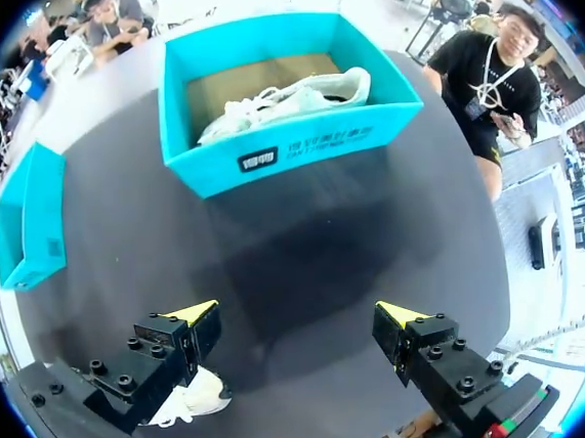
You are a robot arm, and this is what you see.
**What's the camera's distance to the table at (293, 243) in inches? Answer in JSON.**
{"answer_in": 13.4}

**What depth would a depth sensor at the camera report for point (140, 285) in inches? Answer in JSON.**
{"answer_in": 11.9}

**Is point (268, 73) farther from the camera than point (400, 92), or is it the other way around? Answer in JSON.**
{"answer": "point (268, 73)"}

